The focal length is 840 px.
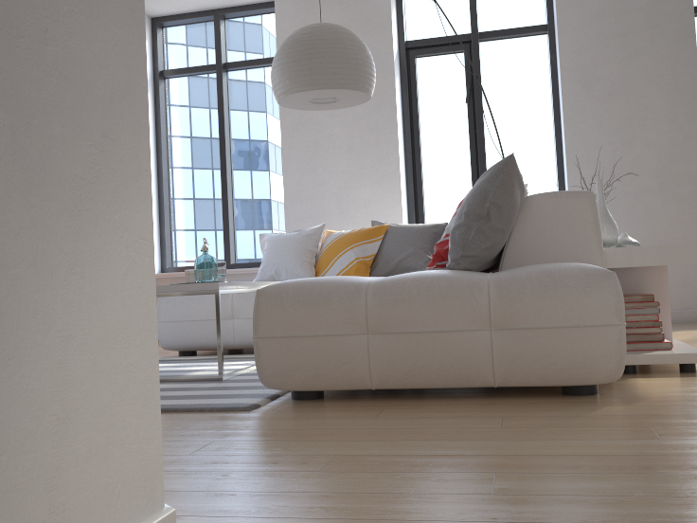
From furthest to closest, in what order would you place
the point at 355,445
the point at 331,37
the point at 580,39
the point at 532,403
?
the point at 580,39 > the point at 331,37 > the point at 532,403 > the point at 355,445

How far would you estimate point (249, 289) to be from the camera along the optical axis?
163 inches

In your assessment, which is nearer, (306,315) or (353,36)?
(306,315)

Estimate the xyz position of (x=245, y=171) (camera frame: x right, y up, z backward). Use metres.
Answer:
(-0.94, 0.82, -7.65)

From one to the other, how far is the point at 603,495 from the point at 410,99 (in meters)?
6.08

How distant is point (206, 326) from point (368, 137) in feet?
8.08

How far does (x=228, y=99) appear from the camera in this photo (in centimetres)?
770

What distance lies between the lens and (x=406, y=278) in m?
2.91

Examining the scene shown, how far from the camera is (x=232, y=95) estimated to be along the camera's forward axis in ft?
25.2

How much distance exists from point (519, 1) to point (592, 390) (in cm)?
514

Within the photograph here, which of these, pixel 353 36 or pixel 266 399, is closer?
pixel 266 399

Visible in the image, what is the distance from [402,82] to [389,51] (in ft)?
1.29

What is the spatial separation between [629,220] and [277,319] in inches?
172

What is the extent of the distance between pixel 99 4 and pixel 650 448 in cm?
152

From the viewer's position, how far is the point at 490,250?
3.19 meters

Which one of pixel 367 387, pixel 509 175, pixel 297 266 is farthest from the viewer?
pixel 297 266

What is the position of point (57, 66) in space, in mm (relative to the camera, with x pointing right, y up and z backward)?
(-338, 226, -957)

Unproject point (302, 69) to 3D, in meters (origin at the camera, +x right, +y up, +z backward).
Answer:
(-0.25, 1.03, -4.49)

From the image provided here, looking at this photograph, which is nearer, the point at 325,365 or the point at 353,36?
the point at 325,365

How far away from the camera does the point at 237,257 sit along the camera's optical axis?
765 centimetres

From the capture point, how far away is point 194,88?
777cm

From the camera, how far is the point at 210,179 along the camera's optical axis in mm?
7717

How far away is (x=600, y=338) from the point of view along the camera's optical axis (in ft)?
8.92
